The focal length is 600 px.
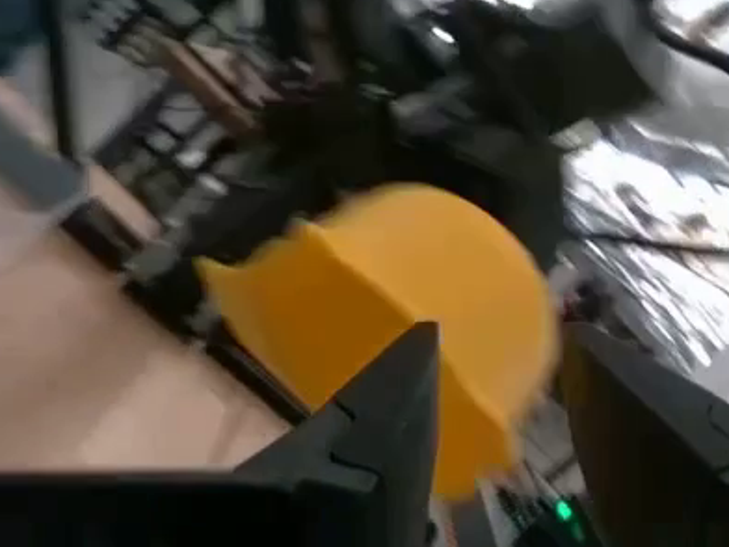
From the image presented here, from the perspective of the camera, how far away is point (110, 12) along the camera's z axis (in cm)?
197.4

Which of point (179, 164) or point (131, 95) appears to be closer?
point (131, 95)

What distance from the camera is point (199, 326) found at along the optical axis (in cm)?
71.3

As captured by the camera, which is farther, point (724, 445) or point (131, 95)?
point (131, 95)

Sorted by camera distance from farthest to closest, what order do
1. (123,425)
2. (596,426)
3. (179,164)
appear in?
(179,164) → (123,425) → (596,426)

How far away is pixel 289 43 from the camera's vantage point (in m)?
0.242

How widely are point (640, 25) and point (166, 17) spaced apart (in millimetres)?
2045

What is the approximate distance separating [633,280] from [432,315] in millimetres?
4916

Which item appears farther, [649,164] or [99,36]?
[649,164]

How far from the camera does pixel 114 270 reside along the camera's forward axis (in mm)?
704

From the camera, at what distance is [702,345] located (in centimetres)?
413.8

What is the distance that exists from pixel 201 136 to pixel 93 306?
2624 mm

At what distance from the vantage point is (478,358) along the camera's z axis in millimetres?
129

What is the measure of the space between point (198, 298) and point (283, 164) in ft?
1.624

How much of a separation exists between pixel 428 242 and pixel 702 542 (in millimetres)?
99

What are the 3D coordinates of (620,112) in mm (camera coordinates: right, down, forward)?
(109, -69, 245)

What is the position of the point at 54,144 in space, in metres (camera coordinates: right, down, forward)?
(-0.313, -0.133, 0.658)

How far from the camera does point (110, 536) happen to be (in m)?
0.037

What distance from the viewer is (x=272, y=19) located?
0.784 feet

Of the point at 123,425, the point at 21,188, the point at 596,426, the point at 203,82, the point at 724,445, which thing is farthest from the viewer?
the point at 203,82

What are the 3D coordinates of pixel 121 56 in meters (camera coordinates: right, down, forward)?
(-0.774, -0.700, 2.040)

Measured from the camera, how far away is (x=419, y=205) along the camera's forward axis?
6.29 inches

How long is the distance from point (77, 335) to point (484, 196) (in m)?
0.463
